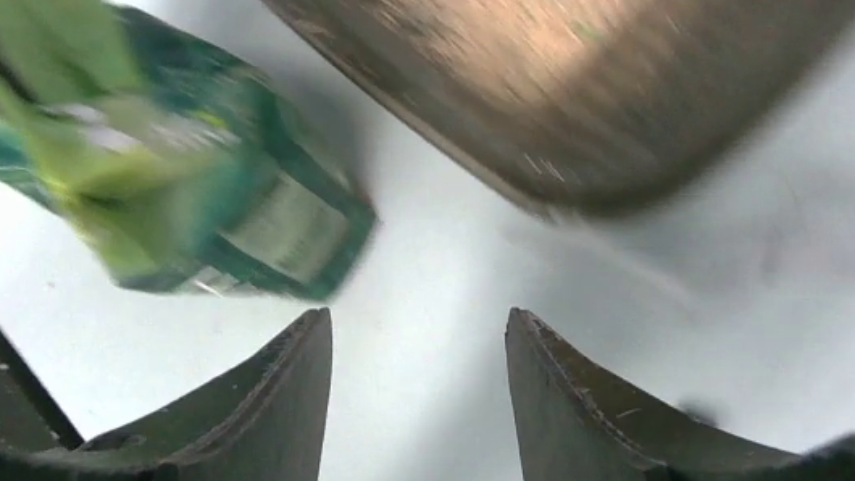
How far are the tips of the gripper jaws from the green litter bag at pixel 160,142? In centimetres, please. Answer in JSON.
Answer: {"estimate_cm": 15.5}
